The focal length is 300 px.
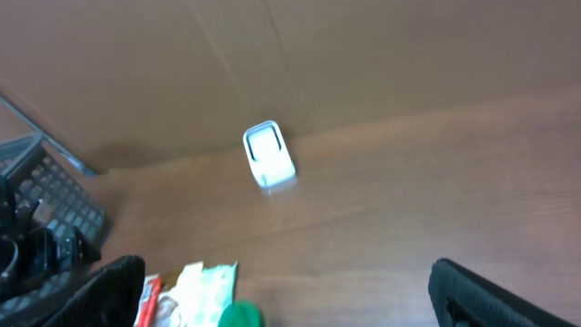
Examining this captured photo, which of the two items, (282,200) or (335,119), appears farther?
(335,119)

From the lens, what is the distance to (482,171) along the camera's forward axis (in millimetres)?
530

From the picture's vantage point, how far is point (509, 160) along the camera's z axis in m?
0.53

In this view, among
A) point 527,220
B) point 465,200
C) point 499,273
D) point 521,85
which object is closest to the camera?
point 499,273

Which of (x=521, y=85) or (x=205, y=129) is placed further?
(x=205, y=129)

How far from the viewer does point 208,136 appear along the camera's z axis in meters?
0.83

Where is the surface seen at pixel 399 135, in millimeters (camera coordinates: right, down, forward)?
(239, -61, 659)

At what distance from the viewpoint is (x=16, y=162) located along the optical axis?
0.56m

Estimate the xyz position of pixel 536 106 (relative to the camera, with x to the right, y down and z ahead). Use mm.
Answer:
(484, -113, 586)

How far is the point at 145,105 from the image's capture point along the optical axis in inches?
30.70

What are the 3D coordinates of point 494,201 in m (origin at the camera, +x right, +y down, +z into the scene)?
(0.334, 0.062, 0.487)

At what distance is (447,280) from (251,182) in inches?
25.61

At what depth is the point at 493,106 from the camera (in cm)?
62.3

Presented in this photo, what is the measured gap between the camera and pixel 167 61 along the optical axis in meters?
0.67

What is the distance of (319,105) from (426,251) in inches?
15.39

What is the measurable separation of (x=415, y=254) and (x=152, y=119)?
2.367 ft

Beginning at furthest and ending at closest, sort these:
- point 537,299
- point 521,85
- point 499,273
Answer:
point 521,85 > point 499,273 > point 537,299

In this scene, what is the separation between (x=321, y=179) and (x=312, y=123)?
166 millimetres

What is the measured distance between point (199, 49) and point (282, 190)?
35.5cm

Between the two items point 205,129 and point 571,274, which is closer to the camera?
point 571,274

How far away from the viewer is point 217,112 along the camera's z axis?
76.5 centimetres

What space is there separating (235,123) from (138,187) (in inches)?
14.24

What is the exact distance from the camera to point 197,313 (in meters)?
0.51
